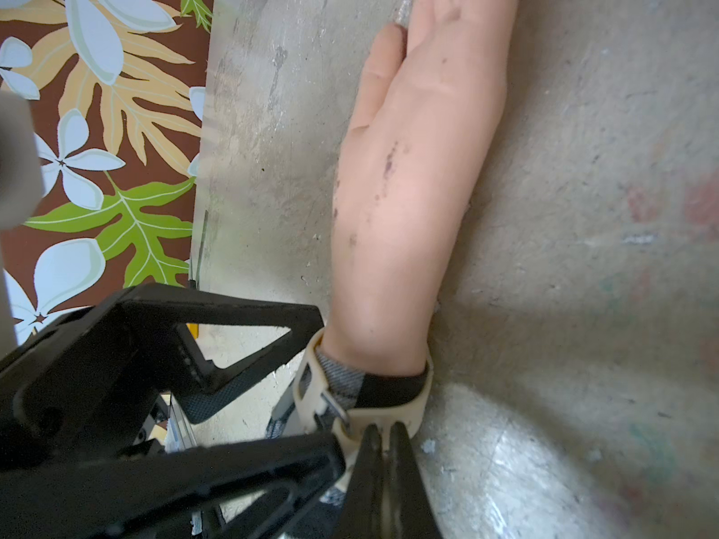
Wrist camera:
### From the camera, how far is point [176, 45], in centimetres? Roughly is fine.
About 58 cm from the camera.

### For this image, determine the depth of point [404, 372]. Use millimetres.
106 mm from the camera.

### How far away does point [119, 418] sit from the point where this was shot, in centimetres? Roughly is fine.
About 12 cm from the camera.

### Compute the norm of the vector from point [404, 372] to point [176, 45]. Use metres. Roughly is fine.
It's about 0.73 m.

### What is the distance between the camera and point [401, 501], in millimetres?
I'd estimate 65 mm.

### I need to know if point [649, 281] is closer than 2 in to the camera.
No

